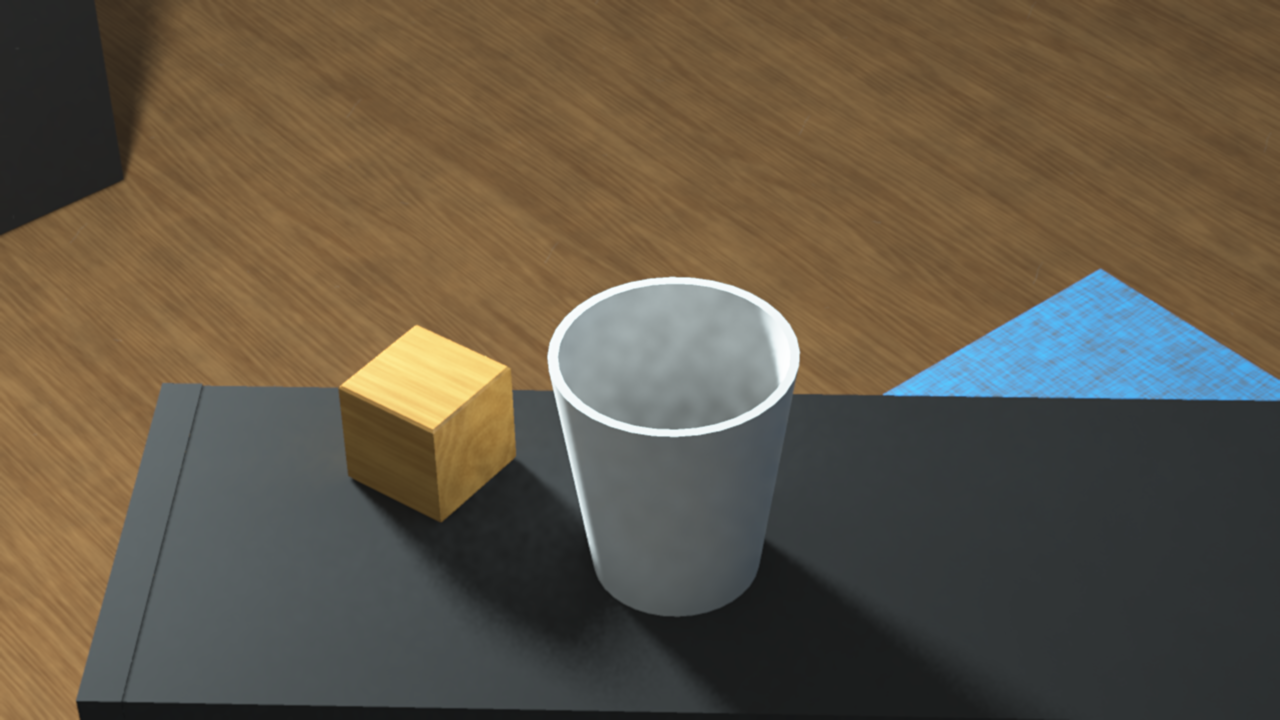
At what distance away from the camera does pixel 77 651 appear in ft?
8.384

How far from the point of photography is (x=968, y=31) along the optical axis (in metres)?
3.320

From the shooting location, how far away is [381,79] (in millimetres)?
3265

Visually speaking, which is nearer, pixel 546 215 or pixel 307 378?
pixel 307 378

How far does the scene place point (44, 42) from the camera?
9.689ft

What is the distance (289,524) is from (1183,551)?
0.299 meters

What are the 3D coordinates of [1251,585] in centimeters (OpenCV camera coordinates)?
(19.9, 7.4, 92.6)

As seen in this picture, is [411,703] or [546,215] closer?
[411,703]

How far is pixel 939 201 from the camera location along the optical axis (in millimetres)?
3061

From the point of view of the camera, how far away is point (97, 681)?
90.1cm

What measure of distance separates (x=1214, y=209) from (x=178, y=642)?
227.3 cm

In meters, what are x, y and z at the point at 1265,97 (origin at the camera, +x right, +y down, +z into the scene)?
(0.706, -0.296, 3.203)

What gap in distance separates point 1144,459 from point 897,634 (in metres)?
0.123

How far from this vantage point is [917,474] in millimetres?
971

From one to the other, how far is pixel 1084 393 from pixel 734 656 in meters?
0.898

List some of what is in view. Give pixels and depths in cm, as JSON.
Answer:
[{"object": "cube", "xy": [428, 422], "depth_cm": 93.3}]

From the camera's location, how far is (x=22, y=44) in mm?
2936

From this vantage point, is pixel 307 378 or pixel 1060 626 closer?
pixel 1060 626
